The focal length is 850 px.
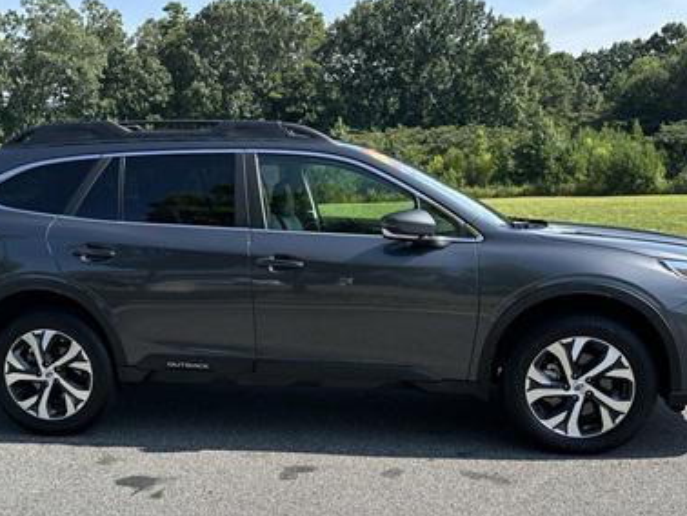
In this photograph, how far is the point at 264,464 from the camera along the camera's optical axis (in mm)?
4646

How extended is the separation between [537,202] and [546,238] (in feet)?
85.9

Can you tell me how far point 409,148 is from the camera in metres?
52.5

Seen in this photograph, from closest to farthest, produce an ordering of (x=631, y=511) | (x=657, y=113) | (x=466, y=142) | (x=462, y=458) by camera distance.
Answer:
(x=631, y=511)
(x=462, y=458)
(x=466, y=142)
(x=657, y=113)

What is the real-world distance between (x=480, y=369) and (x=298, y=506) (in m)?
1.35

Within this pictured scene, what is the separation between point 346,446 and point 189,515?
4.16 feet

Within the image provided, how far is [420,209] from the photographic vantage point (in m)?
4.87

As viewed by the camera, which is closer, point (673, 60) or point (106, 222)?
point (106, 222)

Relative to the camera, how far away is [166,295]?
496 cm

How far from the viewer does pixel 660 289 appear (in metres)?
4.65

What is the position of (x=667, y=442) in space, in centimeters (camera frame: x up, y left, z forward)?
(-108, -190, 500)

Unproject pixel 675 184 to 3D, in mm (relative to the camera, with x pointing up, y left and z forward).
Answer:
(3006, -13766, 36404)

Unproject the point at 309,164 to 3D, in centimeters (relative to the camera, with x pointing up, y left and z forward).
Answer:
(54, 20, 506)

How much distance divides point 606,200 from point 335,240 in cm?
2630

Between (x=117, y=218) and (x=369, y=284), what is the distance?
5.20ft

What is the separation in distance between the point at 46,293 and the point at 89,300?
1.01 feet

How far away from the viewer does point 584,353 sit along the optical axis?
4714 millimetres

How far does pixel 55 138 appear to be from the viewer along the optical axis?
5.42 meters

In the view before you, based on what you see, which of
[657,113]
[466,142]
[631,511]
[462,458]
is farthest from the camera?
[657,113]

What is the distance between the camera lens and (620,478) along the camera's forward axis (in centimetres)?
441

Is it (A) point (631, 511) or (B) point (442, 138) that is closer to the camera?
(A) point (631, 511)

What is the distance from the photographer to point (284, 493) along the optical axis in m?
4.22

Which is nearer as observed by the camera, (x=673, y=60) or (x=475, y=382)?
(x=475, y=382)
